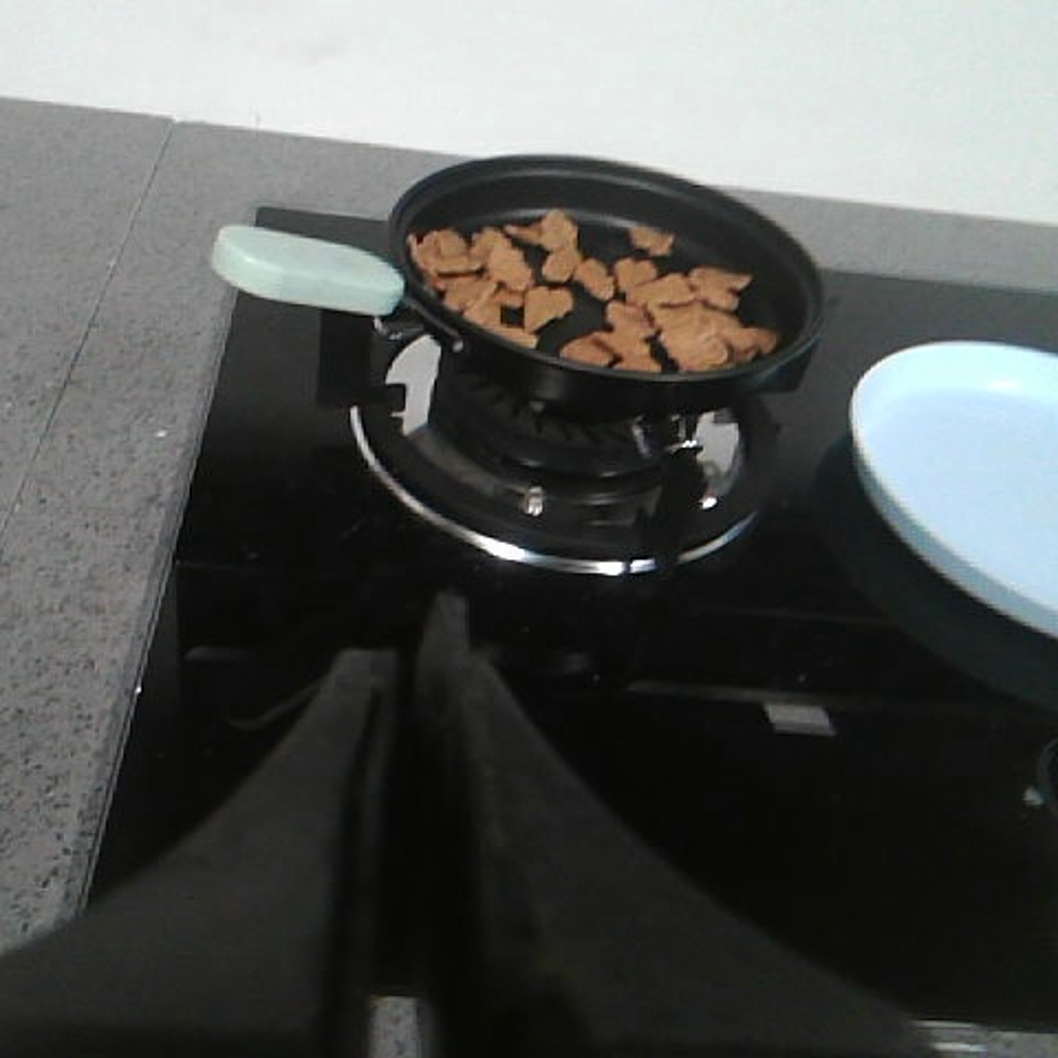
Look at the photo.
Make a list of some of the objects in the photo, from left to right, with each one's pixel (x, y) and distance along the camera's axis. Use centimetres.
1. brown food piece: [444, 252], 42.3 cm
2. brown food piece: [459, 294], 40.0 cm
3. brown food piece: [505, 265], 41.8 cm
4. brown food piece: [543, 305], 40.8 cm
5. brown food piece: [552, 232], 44.9 cm
6. brown food piece: [560, 263], 43.3 cm
7. brown food piece: [587, 349], 39.1 cm
8. brown food piece: [594, 276], 42.9 cm
9. black frying pan: [607, 199], 46.9 cm
10. brown food piece: [622, 316], 40.6 cm
11. brown food piece: [624, 344], 39.2 cm
12. brown food piece: [629, 274], 43.3 cm
13. brown food piece: [646, 239], 46.1 cm
14. brown food piece: [671, 289], 42.0 cm
15. brown food piece: [695, 347], 38.8 cm
16. brown food piece: [717, 287], 42.6 cm
17. brown food piece: [746, 344], 39.3 cm

